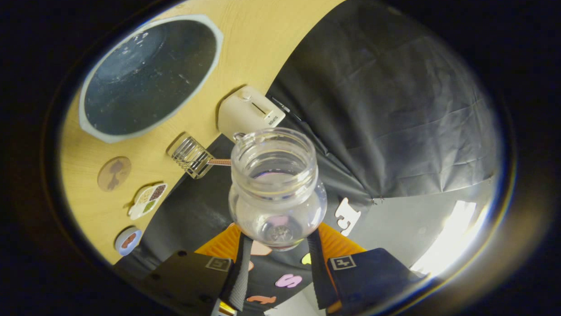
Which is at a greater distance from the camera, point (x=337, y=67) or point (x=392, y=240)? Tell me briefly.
point (x=392, y=240)

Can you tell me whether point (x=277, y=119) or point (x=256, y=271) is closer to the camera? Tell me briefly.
Closer: point (x=277, y=119)

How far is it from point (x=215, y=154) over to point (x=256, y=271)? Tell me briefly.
Just about 31.8 inches.

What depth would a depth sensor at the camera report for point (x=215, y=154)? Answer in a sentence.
It's roughly 28.5 inches from the lens.

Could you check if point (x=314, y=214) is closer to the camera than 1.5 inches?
No.

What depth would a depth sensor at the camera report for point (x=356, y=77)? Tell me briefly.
21.7 inches.

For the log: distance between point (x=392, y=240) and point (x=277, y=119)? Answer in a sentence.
My estimate is 66.7 inches.

